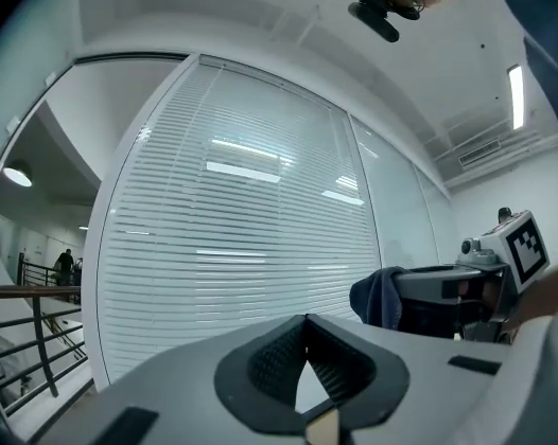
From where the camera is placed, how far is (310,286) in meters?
0.548

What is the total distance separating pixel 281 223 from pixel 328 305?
0.366 m

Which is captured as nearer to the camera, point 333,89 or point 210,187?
point 210,187

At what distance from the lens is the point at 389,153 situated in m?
1.225

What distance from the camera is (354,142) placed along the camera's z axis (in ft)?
3.271

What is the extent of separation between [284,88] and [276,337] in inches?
50.38

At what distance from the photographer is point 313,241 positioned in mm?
617

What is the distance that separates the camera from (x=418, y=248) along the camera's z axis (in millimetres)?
940

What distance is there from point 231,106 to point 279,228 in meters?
0.635

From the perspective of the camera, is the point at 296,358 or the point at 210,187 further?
the point at 210,187

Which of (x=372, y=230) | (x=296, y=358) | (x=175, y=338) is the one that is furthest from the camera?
(x=372, y=230)

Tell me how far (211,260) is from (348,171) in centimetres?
82.6

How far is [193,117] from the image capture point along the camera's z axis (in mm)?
582

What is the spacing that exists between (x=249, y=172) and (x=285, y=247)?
318mm

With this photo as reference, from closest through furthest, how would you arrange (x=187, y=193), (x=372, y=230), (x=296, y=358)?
(x=296, y=358), (x=187, y=193), (x=372, y=230)

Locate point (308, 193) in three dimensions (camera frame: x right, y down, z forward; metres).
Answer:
(0.125, -0.129, 0.685)

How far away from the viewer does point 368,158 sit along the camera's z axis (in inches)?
39.54

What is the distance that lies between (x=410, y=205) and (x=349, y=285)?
101.4 centimetres

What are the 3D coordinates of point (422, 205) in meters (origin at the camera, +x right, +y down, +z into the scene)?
(1.418, -0.200, 1.225)

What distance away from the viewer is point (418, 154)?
5.637 feet

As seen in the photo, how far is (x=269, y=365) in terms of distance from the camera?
59 millimetres

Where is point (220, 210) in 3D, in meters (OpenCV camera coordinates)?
(-0.193, -0.041, 0.517)

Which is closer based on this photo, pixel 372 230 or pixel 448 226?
pixel 372 230
